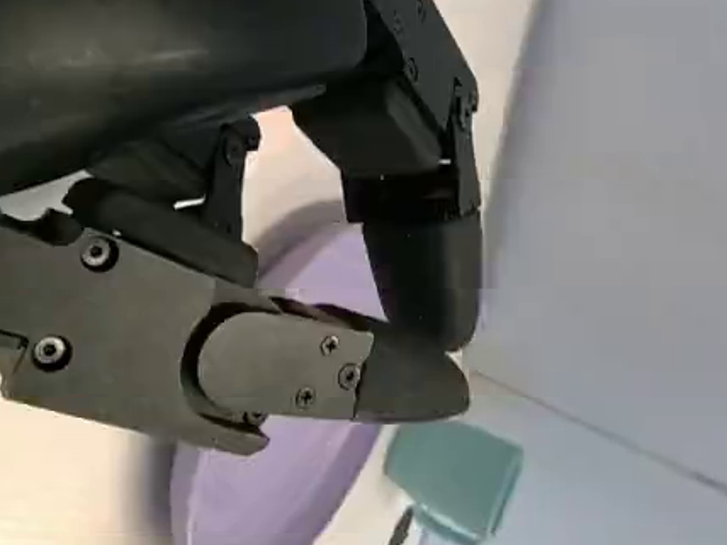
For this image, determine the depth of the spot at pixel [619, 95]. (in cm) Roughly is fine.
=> About 50 cm
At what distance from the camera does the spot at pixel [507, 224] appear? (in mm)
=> About 586 mm
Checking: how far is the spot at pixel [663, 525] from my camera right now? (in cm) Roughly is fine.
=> About 60 cm
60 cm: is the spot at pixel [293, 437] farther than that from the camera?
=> Nope
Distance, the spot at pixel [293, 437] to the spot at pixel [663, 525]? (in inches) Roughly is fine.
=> About 16 in
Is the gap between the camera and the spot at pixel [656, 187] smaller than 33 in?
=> Yep
